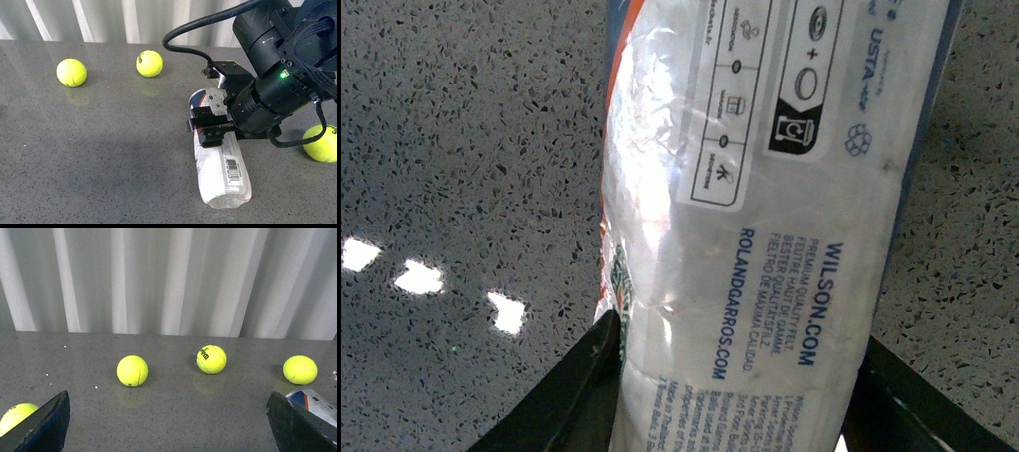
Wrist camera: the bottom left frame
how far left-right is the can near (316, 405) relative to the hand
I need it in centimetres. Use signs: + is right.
28.1
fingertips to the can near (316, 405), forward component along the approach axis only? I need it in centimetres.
22.8
